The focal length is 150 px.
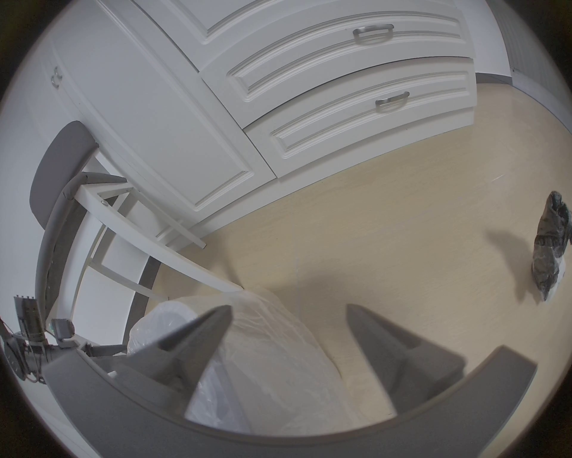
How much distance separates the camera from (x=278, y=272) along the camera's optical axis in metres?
0.38

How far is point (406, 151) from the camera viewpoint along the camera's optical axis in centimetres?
37.6

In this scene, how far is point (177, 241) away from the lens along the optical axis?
2.392 feet

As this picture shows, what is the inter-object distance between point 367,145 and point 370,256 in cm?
33.7

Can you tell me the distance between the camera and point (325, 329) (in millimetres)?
250

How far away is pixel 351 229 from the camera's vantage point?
342 millimetres

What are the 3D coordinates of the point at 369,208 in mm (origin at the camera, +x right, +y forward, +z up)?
(203, 347, 51)

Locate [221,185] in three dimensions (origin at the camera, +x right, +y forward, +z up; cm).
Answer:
(-21.8, 49.1, 14.8)

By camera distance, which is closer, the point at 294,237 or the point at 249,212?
the point at 294,237

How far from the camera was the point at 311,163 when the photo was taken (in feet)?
1.48

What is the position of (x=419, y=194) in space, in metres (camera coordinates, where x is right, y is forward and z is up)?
(0.316, 0.291, 0.083)

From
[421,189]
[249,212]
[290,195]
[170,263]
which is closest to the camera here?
[170,263]

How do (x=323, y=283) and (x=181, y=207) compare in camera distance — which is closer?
(x=323, y=283)

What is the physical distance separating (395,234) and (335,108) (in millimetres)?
333

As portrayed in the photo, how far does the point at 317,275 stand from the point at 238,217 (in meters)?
0.42

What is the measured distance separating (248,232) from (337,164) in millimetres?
377

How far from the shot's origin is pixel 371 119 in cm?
33.2

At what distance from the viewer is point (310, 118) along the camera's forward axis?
34.1cm

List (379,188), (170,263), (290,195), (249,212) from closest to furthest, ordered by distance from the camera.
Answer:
1. (170,263)
2. (379,188)
3. (290,195)
4. (249,212)

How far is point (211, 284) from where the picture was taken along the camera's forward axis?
0.32 meters

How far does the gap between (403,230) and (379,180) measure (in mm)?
169

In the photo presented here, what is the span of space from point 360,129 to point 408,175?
18.1cm

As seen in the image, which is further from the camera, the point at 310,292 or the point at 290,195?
the point at 290,195
